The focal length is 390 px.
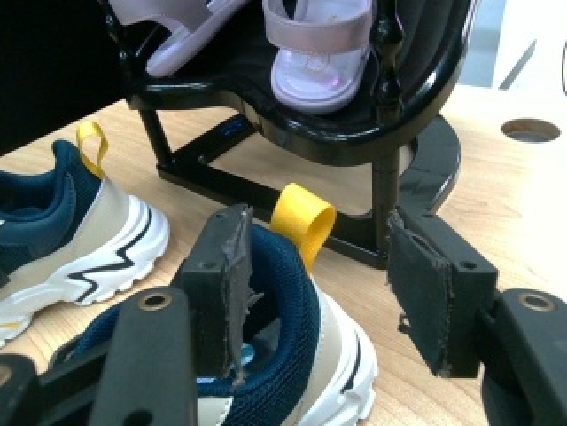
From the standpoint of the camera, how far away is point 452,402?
7.49 inches

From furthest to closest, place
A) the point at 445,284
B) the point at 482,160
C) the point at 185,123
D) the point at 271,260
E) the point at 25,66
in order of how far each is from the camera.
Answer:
1. the point at 25,66
2. the point at 185,123
3. the point at 482,160
4. the point at 271,260
5. the point at 445,284

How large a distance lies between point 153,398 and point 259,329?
0.369ft

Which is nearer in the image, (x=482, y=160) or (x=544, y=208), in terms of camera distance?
(x=544, y=208)

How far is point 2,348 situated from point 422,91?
0.312 m

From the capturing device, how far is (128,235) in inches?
10.90

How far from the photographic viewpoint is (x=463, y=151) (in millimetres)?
354

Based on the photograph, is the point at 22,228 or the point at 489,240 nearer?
the point at 22,228

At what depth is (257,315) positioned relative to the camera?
157 millimetres

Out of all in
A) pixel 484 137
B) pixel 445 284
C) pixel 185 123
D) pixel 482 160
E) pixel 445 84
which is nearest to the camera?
pixel 445 284

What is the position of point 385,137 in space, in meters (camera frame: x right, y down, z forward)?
(0.054, -0.040, 0.201)

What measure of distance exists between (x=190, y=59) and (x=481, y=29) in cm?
155.6

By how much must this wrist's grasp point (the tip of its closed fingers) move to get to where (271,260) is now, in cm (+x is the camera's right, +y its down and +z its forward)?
(-1.4, 1.2, 3.6)

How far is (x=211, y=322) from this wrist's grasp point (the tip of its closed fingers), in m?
0.048

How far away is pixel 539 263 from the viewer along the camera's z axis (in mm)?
246

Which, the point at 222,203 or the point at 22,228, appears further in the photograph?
the point at 222,203

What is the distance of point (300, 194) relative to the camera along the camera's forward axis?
153mm

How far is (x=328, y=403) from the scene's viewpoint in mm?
167

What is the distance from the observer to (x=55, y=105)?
26.83 inches

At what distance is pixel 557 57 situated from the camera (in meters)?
1.887

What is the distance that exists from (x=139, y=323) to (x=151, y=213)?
251 millimetres

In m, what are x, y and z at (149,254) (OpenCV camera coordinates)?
(-0.099, 0.031, 0.287)

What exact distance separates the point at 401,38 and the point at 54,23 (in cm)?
69.5

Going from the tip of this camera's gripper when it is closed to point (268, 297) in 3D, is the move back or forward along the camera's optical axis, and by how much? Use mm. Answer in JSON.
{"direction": "forward", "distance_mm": 40}

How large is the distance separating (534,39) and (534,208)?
84.04 inches

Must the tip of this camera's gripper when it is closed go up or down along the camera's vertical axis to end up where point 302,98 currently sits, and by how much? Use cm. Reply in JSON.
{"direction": "up", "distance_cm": 7.1}

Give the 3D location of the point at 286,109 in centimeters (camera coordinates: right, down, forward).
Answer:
(0.2, -6.1, 22.7)
